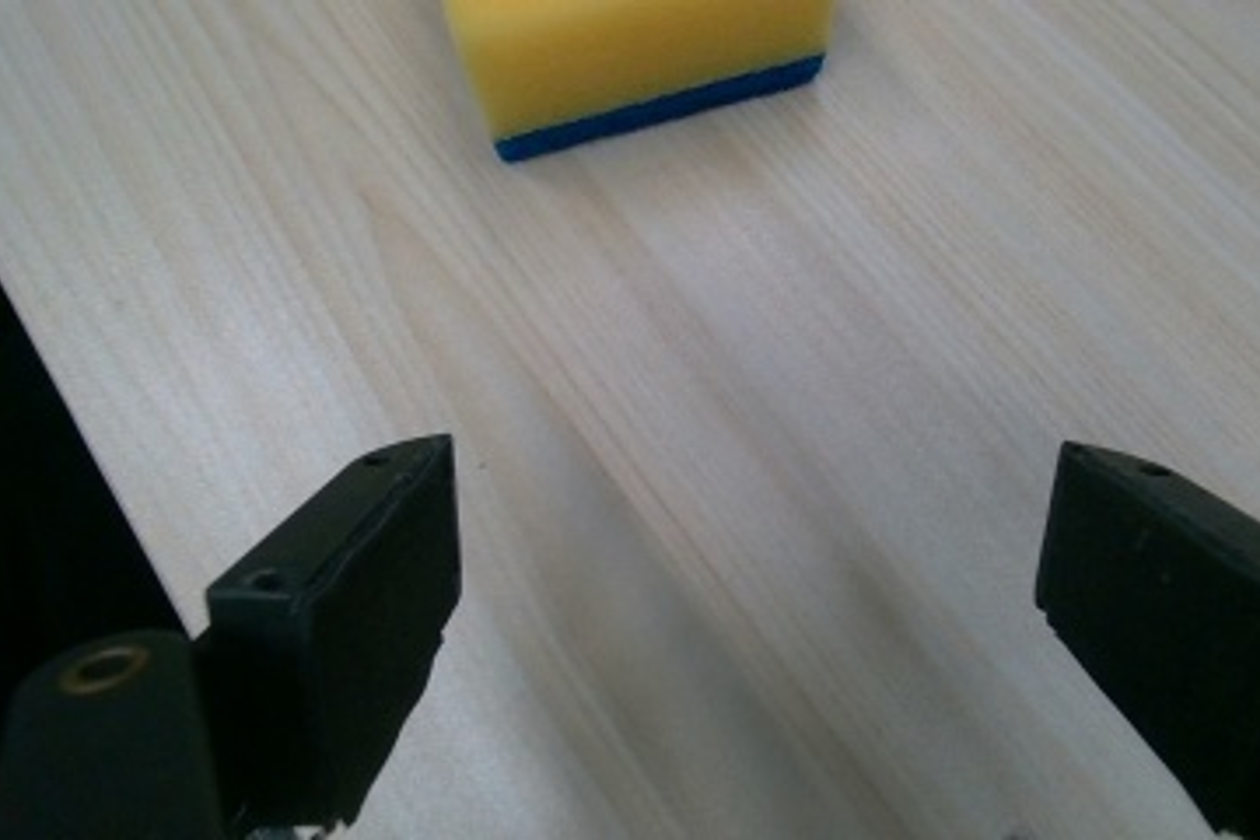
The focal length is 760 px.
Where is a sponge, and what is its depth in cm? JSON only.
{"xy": [589, 68], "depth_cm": 13.9}
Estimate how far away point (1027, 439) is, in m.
0.137
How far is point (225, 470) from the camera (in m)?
0.140
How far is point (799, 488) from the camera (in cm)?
13.6
